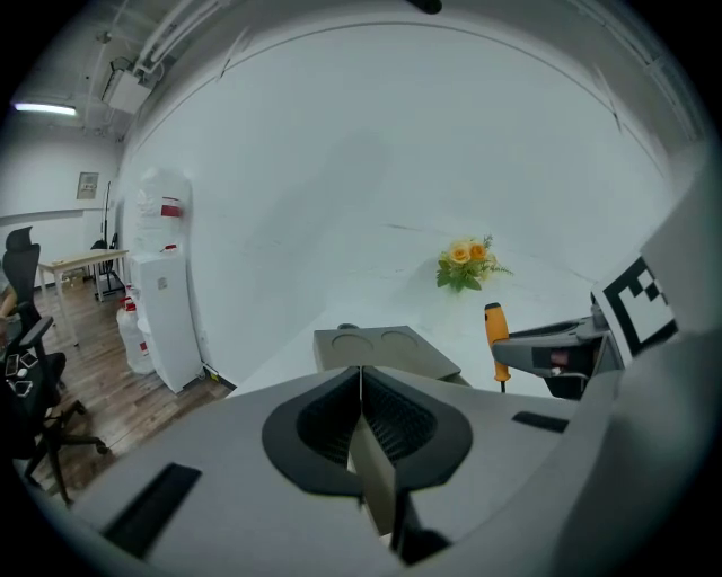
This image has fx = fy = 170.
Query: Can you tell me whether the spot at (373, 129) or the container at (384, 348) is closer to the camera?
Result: the container at (384, 348)
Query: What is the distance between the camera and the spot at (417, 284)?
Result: 19.7 inches
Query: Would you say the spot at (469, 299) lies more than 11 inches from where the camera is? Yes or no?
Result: yes
